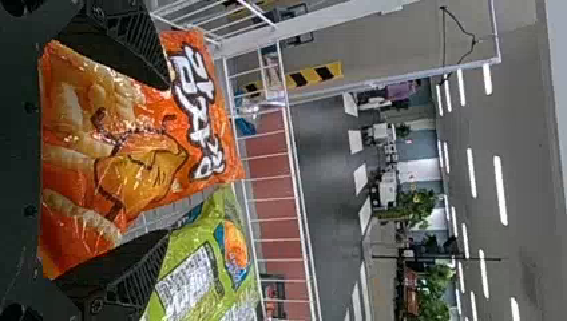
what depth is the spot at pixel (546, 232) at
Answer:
It's about 3.675 m away.
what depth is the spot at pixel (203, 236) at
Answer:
It's about 0.260 m away.
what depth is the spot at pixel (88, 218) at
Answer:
It's about 0.165 m away.
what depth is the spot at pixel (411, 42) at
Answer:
It's about 1.768 m away.
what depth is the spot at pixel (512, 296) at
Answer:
It's about 5.204 m away.
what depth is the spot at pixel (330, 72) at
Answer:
It's about 2.003 m away.
